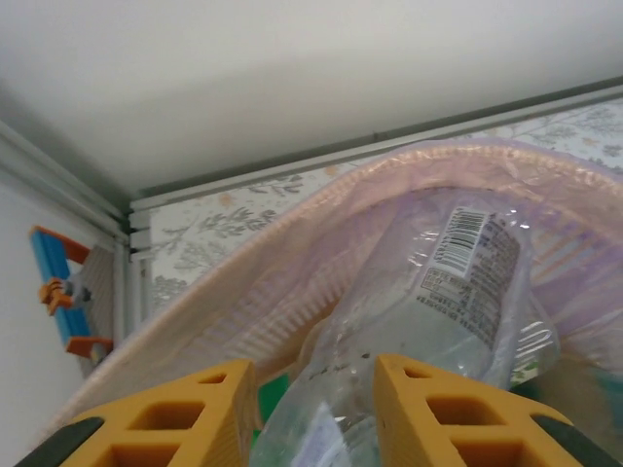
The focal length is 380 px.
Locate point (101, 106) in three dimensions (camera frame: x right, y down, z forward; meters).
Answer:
(-0.220, -0.136, 0.407)

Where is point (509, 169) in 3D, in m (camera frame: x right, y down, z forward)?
(0.071, -0.022, 0.133)

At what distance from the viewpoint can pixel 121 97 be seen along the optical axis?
0.400 metres

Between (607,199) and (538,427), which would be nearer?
(538,427)

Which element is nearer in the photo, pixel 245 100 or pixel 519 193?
pixel 519 193

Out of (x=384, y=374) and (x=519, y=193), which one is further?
(x=519, y=193)

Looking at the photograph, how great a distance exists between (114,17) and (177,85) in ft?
0.279

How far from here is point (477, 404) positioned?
0.069 meters

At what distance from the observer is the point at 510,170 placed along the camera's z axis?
0.438ft

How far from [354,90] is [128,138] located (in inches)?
10.87

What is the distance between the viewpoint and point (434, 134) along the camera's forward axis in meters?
0.488

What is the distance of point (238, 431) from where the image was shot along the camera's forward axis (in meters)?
0.076

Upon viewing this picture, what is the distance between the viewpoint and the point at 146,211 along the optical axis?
0.507m

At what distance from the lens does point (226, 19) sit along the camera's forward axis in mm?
343

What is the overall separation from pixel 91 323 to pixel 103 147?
8.37 inches

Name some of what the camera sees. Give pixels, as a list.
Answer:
- clear bottle [443, 292]

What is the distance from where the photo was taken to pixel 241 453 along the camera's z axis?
0.080 m

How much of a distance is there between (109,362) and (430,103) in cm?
48.3
